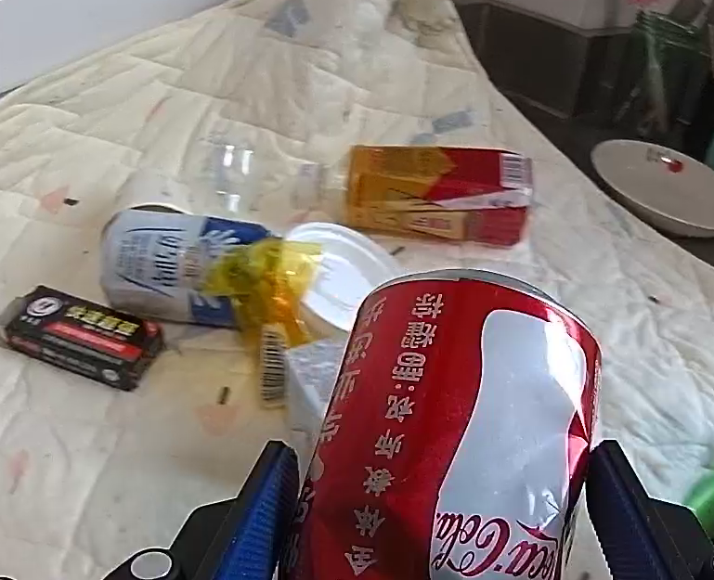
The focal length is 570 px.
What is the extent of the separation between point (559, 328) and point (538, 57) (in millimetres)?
696

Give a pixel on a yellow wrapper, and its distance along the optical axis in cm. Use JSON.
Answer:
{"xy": [263, 287], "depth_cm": 29.3}

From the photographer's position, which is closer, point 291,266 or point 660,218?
point 291,266

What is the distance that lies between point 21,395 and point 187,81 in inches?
12.07

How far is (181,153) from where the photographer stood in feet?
1.558

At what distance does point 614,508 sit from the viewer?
0.093 meters

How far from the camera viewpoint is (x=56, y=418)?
30.2 cm

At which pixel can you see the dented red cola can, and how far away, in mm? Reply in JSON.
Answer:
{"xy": [439, 542], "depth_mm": 89}

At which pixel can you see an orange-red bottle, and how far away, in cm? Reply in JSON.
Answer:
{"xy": [439, 194], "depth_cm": 40.9}

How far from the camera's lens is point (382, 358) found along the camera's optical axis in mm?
114

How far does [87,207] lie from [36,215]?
0.047m

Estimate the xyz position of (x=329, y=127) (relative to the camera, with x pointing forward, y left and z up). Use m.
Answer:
(0.497, 0.027, 0.144)

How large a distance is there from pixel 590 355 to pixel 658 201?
50.7cm

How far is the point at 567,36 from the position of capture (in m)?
0.654

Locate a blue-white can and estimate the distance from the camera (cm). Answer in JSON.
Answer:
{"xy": [161, 264], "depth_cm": 32.6}

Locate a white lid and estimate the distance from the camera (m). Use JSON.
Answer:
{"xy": [346, 273], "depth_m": 0.393}

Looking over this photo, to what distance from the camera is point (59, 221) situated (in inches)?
16.86

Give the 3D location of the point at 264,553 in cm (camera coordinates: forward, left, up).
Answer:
(9.5, 1.8, -4.7)

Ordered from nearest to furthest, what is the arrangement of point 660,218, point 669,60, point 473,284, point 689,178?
point 473,284, point 660,218, point 689,178, point 669,60

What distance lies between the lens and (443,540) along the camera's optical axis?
8.9 cm

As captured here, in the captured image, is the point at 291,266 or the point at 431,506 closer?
the point at 431,506

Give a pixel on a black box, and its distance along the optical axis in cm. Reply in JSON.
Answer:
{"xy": [82, 338], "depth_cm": 32.5}

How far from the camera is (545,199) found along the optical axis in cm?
49.7
